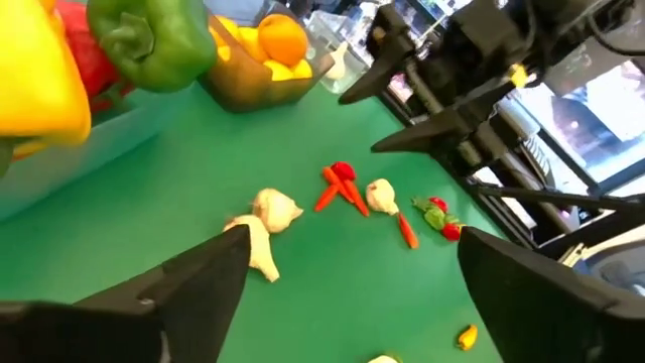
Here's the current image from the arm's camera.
Would the garlic bulb near column 379, row 193 have to move rightward in the image to sit directly above or below the green pepper near column 151, row 33? no
If the gripper always grabs whichever remaining object is closest to the camera, would it grab the green pepper near column 151, row 33 earlier than the yellow pepper near column 45, row 114? no
To come at the garlic bulb near column 379, row 193 from its side facing the gripper, should you approach it from its left or right, in the camera's view? left
If the picture were flipped upside down, would the yellow pepper near column 45, row 114 be above the garlic bulb near column 379, row 193? no
With two side-by-side cameras at this spot, which would have the bigger pixel offset between views: the yellow pepper near column 45, row 114 or the garlic bulb near column 379, row 193? the yellow pepper
If they were matching objects, which would take up fewer pixels in this wrist-camera shot, the garlic bulb near column 379, row 193 or the green pepper near column 151, row 33? the garlic bulb
